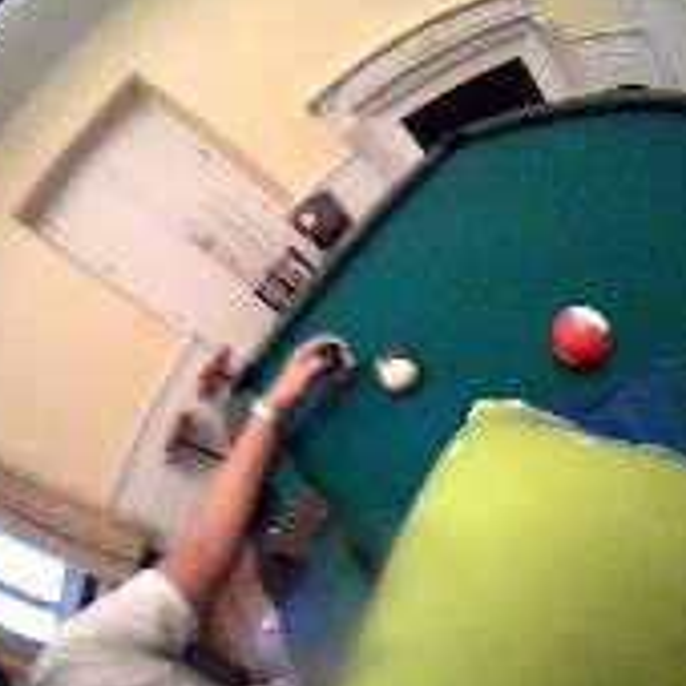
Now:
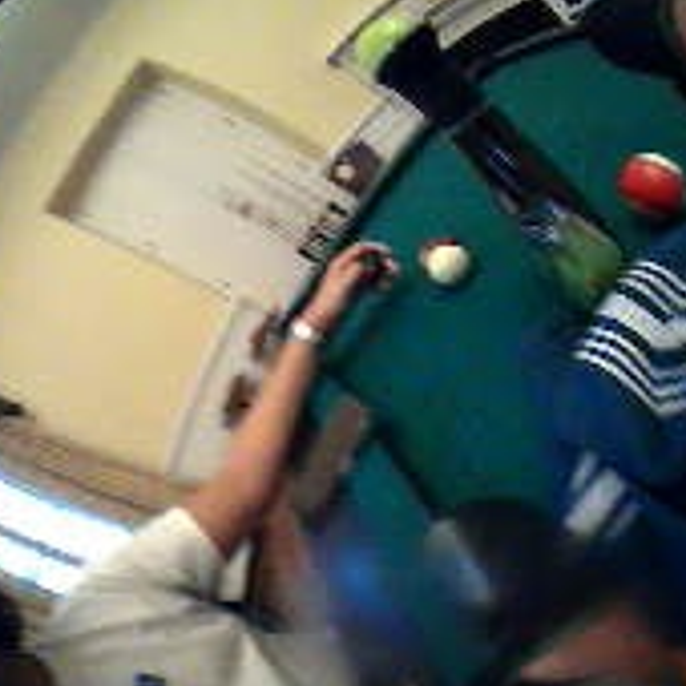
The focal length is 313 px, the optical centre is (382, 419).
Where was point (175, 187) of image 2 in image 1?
[142, 212]
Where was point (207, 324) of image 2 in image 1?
[158, 357]
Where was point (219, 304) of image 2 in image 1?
[173, 337]
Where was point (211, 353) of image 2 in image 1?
[160, 385]
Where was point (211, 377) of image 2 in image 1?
[158, 410]
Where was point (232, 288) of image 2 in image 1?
[186, 322]
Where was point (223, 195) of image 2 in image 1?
[188, 227]
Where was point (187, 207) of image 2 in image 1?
[151, 235]
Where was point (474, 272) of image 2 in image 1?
[420, 383]
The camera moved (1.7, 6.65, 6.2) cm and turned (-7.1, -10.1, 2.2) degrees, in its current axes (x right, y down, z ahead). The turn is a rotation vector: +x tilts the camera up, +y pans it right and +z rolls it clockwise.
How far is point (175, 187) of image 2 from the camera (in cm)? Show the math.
Match in image 1: (142, 212)
Lens distortion: too large to triangulate
Depth ≈ 206.1 cm
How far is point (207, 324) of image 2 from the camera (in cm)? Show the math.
Match in image 1: (158, 357)
Lens distortion: too large to triangulate
Depth ≈ 253.7 cm
